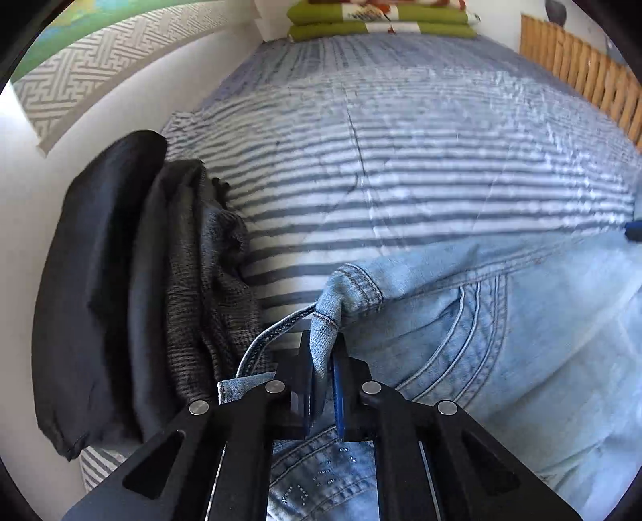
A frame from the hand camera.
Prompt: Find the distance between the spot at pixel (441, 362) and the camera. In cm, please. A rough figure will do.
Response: 14

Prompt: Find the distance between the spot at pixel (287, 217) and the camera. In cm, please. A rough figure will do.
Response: 21

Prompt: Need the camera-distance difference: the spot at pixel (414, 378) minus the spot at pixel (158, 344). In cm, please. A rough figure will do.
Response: 3

